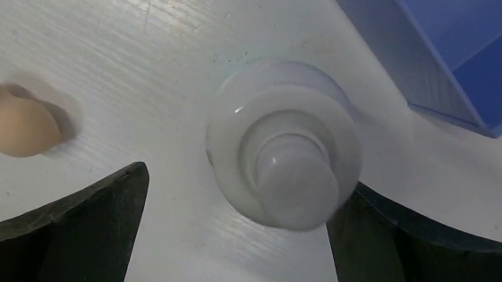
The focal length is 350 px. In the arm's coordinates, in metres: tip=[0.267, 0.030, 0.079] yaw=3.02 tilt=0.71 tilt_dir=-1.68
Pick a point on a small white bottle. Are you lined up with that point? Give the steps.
Small white bottle: at (285, 154)
Spot straight below the gripper: (238, 140)
Gap right in the image: about 0.015 m
Gap up in the image: about 0.028 m (as if seen from straight overhead; perspective puts the point's pixel below the landing spot)
Image right, in the arm's axes = (cos(yaw), sin(yaw)) = (cos(3.02), sin(3.02)) = (-0.993, 0.121)
Image up, in the arm's axes = (-sin(yaw), cos(yaw)) = (-0.121, -0.993)
Move = gap right * image right + gap up * image up = 0.015 * (-0.993, 0.121) + 0.028 * (-0.121, -0.993) = (-0.018, -0.026) m
Goal = tip + move = (0.267, 0.030) + (-0.018, -0.026) = (0.249, 0.004) m
Length of the move = sqrt((-0.018)^2 + (-0.026)^2) = 0.032 m
Lined up (within 0.02 m)? 0.032 >= 0.02, so no
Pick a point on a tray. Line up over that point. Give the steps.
Tray: at (355, 4)
Spot straight below the gripper: (238, 140)
Gap right in the image: about 0.060 m
Gap up in the image: about 0.075 m
Image right, in the arm's axes = (cos(yaw), sin(yaw)) = (cos(3.02), sin(3.02)) = (-0.993, 0.121)
Image up, in the arm's axes = (-sin(yaw), cos(yaw)) = (-0.121, -0.993)
Move = gap right * image right + gap up * image up = 0.060 * (-0.993, 0.121) + 0.075 * (-0.121, -0.993) = (-0.069, -0.067) m
Goal = tip + move = (0.267, 0.030) + (-0.069, -0.067) = (0.198, -0.037) m
Length of the move = sqrt((-0.069)^2 + (-0.067)^2) = 0.096 m
Lined up before moving (within 0.02 m)? 0.096 >= 0.02, so no
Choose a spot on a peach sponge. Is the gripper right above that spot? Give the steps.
Peach sponge: at (2, 119)
Spot straight below the gripper: (238, 140)
Gap right in the image: about -0.125 m
Gap up in the image: about 0.016 m
Image right, in the arm's axes = (cos(yaw), sin(yaw)) = (cos(3.02), sin(3.02)) = (-0.993, 0.121)
Image up, in the arm's axes = (-sin(yaw), cos(yaw)) = (-0.121, -0.993)
Move = gap right * image right + gap up * image up = -0.125 * (-0.993, 0.121) + 0.016 * (-0.121, -0.993) = (0.122, -0.031) m
Goal = tip + move = (0.267, 0.030) + (0.122, -0.031) = (0.389, -0.001) m
Length of the move = sqrt(0.122^2 + (-0.031)^2) = 0.126 m
Lined up (within 0.02 m)? 0.126 >= 0.02, so no
